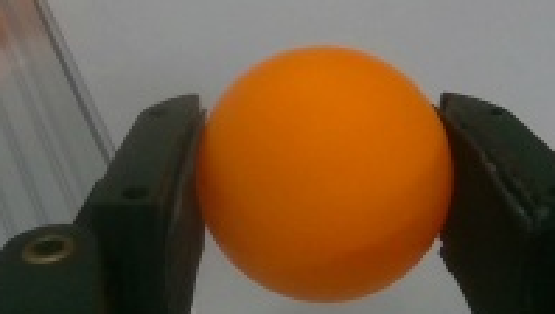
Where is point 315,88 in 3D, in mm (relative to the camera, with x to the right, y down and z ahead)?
(5, -8, 74)

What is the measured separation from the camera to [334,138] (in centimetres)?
7.1

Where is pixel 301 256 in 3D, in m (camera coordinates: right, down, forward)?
(0.003, 0.013, 0.080)

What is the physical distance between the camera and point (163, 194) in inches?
2.96

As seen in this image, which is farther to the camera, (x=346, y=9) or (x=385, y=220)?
(x=346, y=9)

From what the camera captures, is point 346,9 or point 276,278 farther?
point 346,9

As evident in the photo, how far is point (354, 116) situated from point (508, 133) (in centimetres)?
2.6

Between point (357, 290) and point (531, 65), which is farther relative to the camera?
point (531, 65)

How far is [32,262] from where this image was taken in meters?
0.07

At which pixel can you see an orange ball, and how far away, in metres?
[323,169], 0.072 metres

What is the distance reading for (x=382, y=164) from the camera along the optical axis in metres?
0.07

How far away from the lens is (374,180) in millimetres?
74

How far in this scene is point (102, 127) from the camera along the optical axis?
0.22 meters

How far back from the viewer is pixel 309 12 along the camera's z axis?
259 mm

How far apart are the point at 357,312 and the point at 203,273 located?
0.05 metres

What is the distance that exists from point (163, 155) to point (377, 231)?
3.0 cm

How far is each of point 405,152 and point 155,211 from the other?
0.101ft

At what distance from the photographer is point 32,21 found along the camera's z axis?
0.23m
